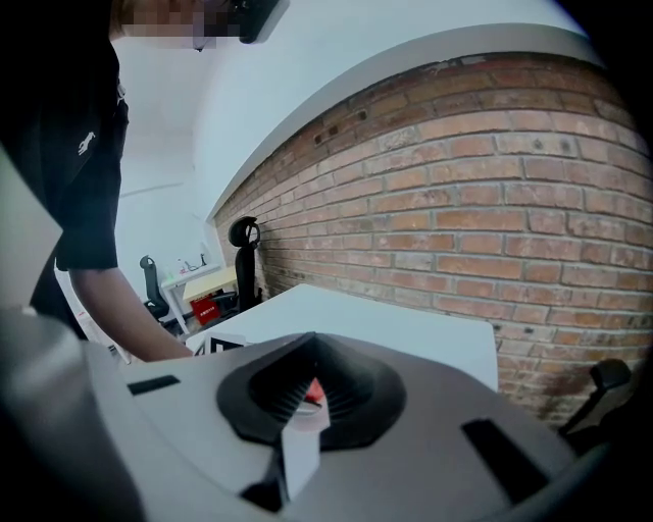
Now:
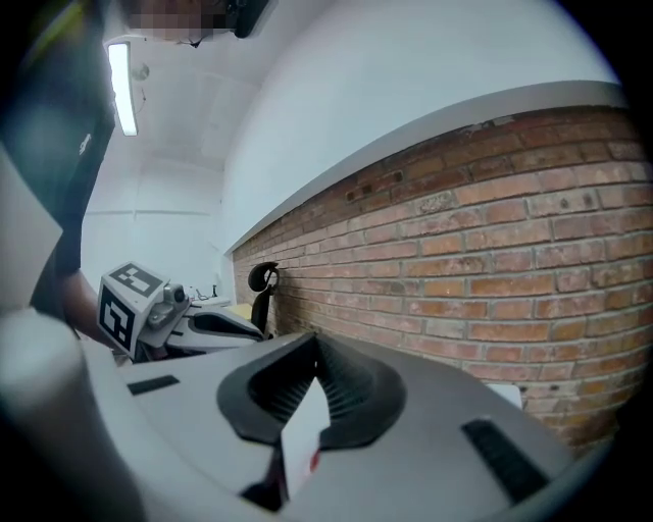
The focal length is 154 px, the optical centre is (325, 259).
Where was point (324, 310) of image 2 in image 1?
[304, 256]
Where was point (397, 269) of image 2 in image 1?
[365, 207]
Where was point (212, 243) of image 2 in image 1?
[192, 212]
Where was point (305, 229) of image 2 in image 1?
[278, 180]
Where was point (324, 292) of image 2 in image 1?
[302, 238]
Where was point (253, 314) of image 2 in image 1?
[237, 269]
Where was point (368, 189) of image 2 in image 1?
[334, 130]
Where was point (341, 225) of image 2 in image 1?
[311, 170]
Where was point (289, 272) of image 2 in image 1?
[268, 226]
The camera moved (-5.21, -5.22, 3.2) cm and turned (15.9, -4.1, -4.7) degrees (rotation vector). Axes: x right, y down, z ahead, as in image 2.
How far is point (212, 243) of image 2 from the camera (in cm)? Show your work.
Same point in image 1: (192, 212)
Lens distortion: too large to triangulate
Estimated depth ≈ 201.8 cm
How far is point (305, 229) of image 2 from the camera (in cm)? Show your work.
Same point in image 1: (278, 180)
Lens distortion: too large to triangulate
Estimated depth ≈ 76.1 cm
